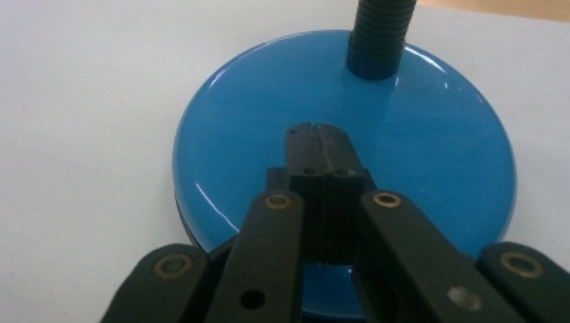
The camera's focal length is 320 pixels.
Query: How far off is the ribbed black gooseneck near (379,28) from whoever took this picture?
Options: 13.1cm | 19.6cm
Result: 13.1cm
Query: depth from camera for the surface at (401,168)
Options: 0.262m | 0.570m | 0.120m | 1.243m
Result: 0.120m
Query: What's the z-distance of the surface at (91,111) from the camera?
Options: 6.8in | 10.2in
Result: 6.8in
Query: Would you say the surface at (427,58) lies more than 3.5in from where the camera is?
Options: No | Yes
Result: Yes
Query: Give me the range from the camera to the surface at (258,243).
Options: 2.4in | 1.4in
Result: 2.4in
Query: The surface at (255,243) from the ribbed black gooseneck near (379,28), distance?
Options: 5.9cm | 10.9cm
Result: 10.9cm
